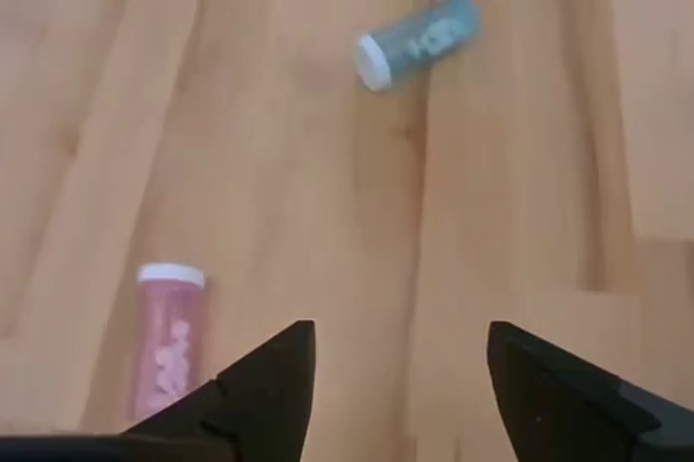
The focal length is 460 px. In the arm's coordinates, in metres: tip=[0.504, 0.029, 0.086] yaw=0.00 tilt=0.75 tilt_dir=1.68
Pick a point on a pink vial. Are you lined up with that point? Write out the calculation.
Pink vial: pixel (172, 283)
Spot straight below the gripper: (414, 382)
Gap right in the image ≈ -0.101 m
Gap up in the image ≈ 0.040 m
Image right, in the arm's axes = (cos(yaw), sin(yaw)) = (cos(0.00), sin(0.00)) = (1.000, 0.000)
Image up, in the arm's axes = (-sin(yaw), cos(yaw)) = (0.000, 1.000)
Move = gap right × image right + gap up × image up = -0.101 × (1.000, 0.000) + 0.040 × (0.000, 1.000) = (-0.101, 0.040) m
Goal = tip + move = (0.504, 0.029) + (-0.101, 0.040) = (0.403, 0.069) m
Distance to move = √((-0.101)² + 0.040²) = 0.109 m
Lined up (within 0.02 m)? 0.109 ≥ 0.02, so no
